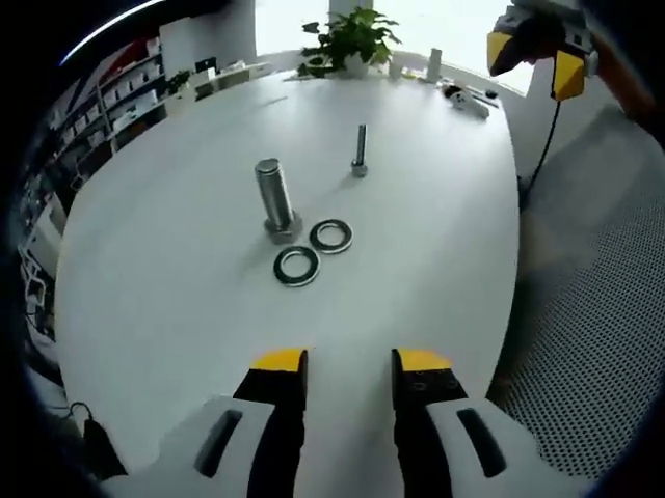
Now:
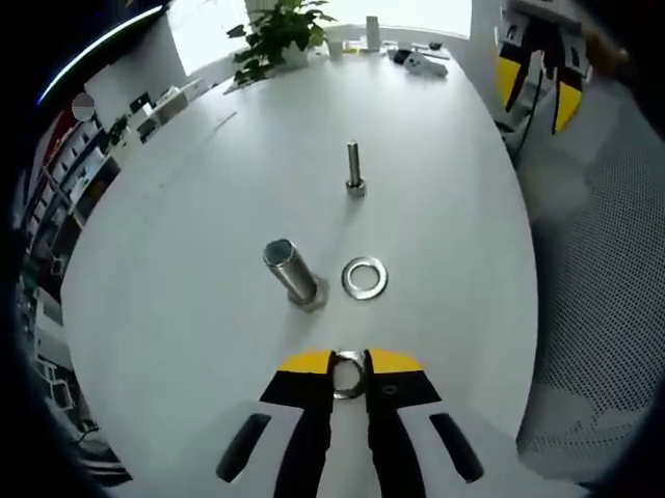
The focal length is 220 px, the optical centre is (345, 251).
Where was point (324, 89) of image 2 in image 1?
[370, 100]
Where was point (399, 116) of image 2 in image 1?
[425, 135]
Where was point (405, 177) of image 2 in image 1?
[407, 177]
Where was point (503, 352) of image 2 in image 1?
[454, 355]
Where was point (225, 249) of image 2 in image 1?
[232, 187]
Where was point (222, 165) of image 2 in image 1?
[259, 131]
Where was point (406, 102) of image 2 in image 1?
[438, 127]
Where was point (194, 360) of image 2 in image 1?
[164, 261]
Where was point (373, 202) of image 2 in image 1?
[369, 185]
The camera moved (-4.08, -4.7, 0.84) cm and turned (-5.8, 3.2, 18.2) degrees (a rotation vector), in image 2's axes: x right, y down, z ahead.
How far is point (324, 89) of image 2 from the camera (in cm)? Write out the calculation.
Match in image 1: (370, 100)
Lens distortion: too large to triangulate
Estimated depth: about 40.5 cm
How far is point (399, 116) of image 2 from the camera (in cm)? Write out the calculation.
Match in image 1: (425, 135)
Lens distortion: too large to triangulate
Estimated depth: about 30.1 cm
